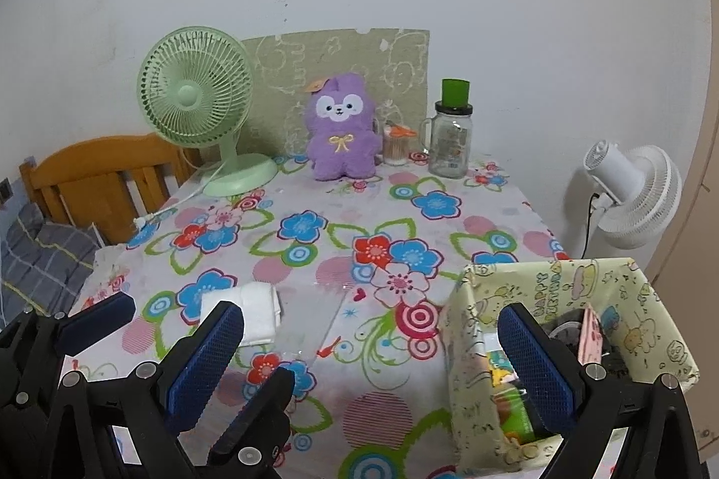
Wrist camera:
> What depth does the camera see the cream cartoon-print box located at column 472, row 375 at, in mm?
169
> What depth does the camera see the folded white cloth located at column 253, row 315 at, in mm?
290
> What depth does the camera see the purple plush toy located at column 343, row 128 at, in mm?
560
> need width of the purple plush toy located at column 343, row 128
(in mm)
130
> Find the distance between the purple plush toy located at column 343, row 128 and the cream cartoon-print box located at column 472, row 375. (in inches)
19
